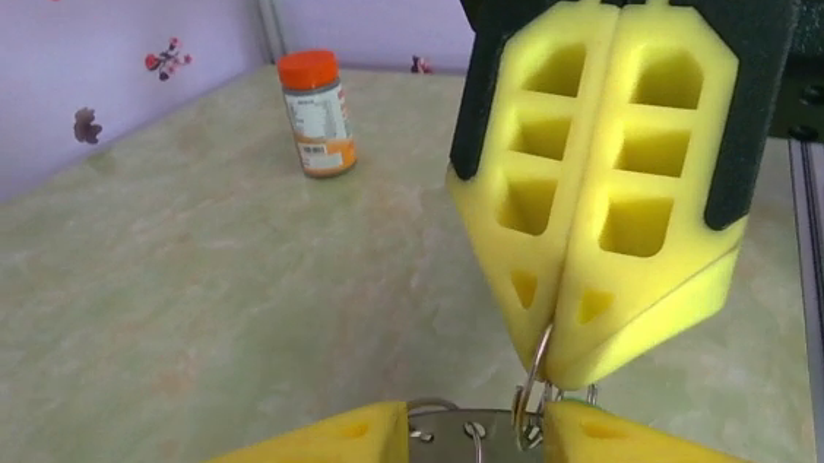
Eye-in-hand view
Prompt: The gripper tips — how far from the small orange-capped bottle at pixel (310, 79), in centimeters?
Response: 44.5 cm

